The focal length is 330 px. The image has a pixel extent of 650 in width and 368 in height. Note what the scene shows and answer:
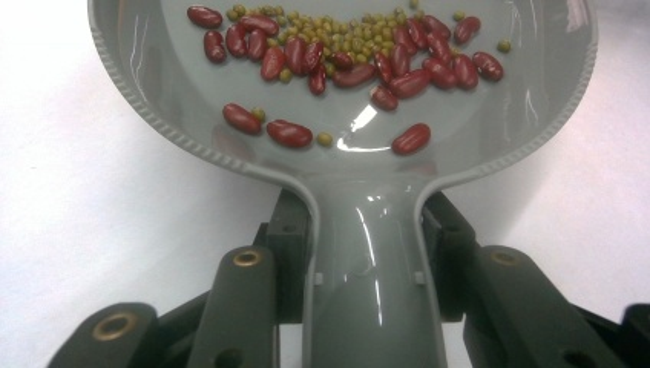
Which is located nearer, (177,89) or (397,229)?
(397,229)

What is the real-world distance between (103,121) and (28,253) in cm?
7.0

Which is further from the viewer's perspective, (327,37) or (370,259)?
(327,37)

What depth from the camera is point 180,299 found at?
0.417 feet

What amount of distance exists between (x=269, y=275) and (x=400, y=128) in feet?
0.24

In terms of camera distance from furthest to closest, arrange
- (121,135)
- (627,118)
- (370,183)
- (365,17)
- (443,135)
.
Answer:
(627,118) > (121,135) > (365,17) > (443,135) > (370,183)

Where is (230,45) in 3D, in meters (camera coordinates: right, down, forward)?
(-0.036, -0.052, 0.125)

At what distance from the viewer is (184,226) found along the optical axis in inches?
5.64

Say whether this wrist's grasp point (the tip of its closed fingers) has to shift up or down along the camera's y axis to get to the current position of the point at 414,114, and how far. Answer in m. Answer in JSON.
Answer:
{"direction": "up", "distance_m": 0.033}

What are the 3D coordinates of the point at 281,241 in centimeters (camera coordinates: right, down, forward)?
(-1.0, 1.3, 7.5)

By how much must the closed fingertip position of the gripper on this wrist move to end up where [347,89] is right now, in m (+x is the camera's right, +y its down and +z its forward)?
(-0.002, -0.042, 0.008)

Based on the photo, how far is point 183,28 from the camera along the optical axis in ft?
0.43

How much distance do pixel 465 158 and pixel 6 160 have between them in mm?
200

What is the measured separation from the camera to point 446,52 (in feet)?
0.42

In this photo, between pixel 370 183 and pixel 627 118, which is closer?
pixel 370 183

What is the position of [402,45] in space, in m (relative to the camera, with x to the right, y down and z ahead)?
(0.030, -0.053, 0.127)

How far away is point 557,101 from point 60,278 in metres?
0.19

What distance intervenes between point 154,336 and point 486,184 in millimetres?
153

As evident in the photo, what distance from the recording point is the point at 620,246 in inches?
5.88

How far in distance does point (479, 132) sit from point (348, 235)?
62 millimetres

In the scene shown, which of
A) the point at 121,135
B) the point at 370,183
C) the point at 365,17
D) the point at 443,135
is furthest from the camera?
the point at 121,135

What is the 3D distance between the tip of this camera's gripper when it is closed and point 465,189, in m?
0.07

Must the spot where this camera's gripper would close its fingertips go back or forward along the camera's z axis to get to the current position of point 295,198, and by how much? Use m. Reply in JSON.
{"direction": "back", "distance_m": 0.022}

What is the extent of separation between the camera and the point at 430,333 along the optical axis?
2.79 inches

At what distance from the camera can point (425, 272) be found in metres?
0.08

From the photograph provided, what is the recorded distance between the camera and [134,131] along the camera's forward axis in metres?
0.17

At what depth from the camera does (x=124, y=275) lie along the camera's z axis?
0.13 meters
